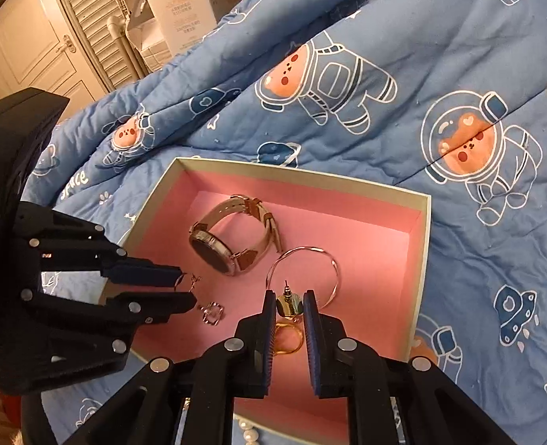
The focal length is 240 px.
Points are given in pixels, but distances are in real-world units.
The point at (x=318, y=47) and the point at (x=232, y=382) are 20 cm apart.
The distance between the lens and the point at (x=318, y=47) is 14 cm.
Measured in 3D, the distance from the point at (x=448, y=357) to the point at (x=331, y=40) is 23 cm.
